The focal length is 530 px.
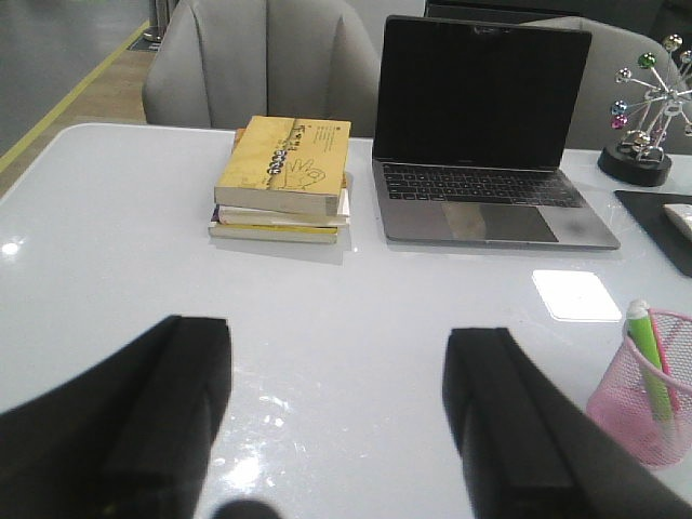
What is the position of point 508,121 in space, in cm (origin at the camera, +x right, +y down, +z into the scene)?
(24.4, -17.2, 80.2)

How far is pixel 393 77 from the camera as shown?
76.2 cm

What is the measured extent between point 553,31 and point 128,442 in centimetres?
81.2

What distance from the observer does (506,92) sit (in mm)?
782

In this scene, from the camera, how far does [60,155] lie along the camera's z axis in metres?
0.76

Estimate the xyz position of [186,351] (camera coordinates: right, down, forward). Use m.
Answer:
(-0.030, 0.022, 0.099)

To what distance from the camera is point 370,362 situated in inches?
19.54

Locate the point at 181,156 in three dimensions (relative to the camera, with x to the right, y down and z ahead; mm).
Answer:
(-245, -117, 787)

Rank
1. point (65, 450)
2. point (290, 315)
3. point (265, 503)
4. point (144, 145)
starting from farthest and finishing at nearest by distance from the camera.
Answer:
point (144, 145) → point (290, 315) → point (265, 503) → point (65, 450)

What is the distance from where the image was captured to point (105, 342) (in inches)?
19.29

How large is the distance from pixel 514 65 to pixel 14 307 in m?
0.69

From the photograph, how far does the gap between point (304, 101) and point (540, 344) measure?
0.76 meters

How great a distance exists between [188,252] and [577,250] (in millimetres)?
479

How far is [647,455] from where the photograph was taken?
16.69 inches

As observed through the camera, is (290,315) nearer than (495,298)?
Yes

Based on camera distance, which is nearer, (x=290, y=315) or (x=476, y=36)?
(x=290, y=315)

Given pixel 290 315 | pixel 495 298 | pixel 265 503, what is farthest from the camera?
pixel 495 298

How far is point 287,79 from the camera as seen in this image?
3.619 feet

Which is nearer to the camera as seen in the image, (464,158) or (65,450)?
(65,450)

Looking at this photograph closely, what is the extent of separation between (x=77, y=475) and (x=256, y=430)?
0.38 metres

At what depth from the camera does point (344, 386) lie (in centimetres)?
47.2

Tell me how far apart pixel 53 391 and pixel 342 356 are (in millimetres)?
432

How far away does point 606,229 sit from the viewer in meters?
0.71
